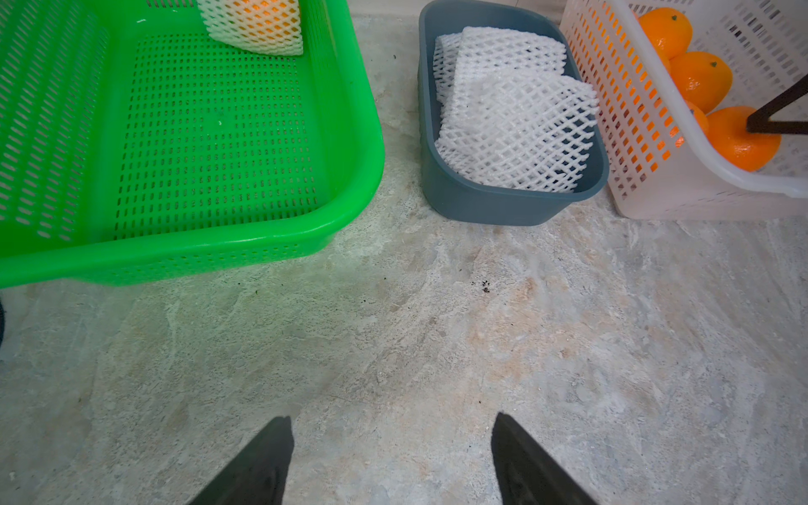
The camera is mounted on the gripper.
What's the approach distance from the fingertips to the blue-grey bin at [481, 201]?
about 173 mm
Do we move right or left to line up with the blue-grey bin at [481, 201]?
right
